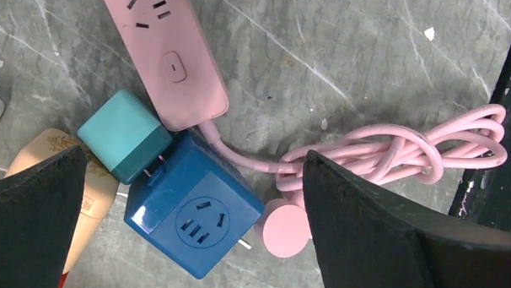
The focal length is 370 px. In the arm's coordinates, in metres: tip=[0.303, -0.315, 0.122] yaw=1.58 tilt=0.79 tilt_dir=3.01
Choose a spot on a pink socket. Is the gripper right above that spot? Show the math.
Pink socket: at (282, 230)
Where the gripper would land: (181, 128)
Error right in the picture ≈ 0.070 m
Error up in the picture ≈ -0.072 m
Picture right, in the arm's axes = (cos(yaw), sin(yaw)) = (cos(1.58), sin(1.58)) = (-0.009, 1.000)
Picture up, in the arm's axes = (-sin(yaw), cos(yaw)) = (-1.000, -0.009)
Move = error right × picture right + error up × picture up = 0.070 × (-0.009, 1.000) + (-0.072) × (-1.000, -0.009) = (0.071, 0.071) m
New position = tip + move = (0.303, -0.315) + (0.071, 0.071) = (0.374, -0.244) m
Distance to move = √(0.071² + 0.071²) = 0.100 m
Lined up (within 0.02 m)? 0.100 ≥ 0.02, so no
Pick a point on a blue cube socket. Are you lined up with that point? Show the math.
Blue cube socket: at (193, 207)
Where the gripper would land: (181, 128)
Error right in the picture ≈ 0.006 m
Error up in the picture ≈ -0.041 m
Picture right, in the arm's axes = (cos(yaw), sin(yaw)) = (cos(1.58), sin(1.58)) = (-0.009, 1.000)
Picture up, in the arm's axes = (-sin(yaw), cos(yaw)) = (-1.000, -0.009)
Move = error right × picture right + error up × picture up = 0.006 × (-0.009, 1.000) + (-0.041) × (-1.000, -0.009) = (0.041, 0.006) m
New position = tip + move = (0.303, -0.315) + (0.041, 0.006) = (0.344, -0.309) m
Distance to move = √(0.041² + 0.006²) = 0.041 m
Lined up (within 0.02 m)? 0.041 ≥ 0.02, so no
